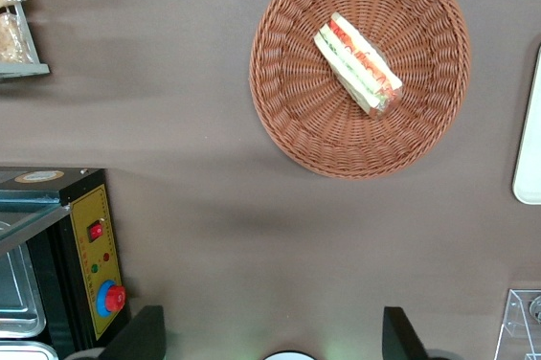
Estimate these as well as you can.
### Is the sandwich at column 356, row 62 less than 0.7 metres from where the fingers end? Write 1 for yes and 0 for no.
1

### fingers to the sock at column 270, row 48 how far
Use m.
I don't see the sock anywhere in the frame.

